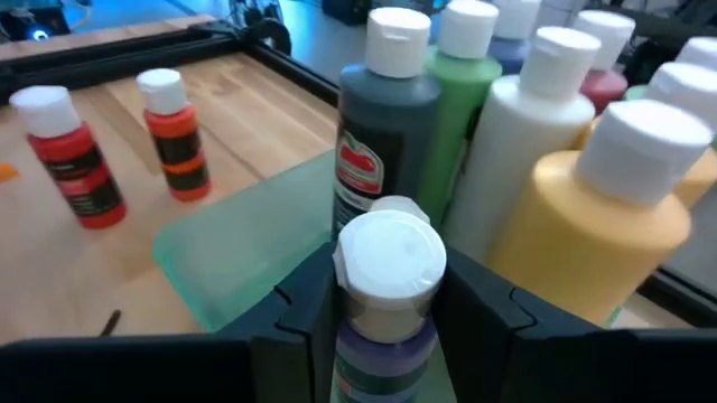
Camera-to-point (340, 24) range?
Answer:
roughly 314.0 cm
Order point (558, 38) and point (111, 19) by distance to the camera: which is closest?
Answer:
point (558, 38)
Depth estimate for point (677, 95), please.
Answer:
roughly 12.9 cm
Does point (94, 121) lie farther from the camera than point (322, 66)?
Answer:
no
Give me the direct distance from point (94, 121) to point (340, 24).
Answer:
roughly 311.8 cm
Tell me if point (96, 206) is beyond 10 cm from the camera.
Answer:
yes
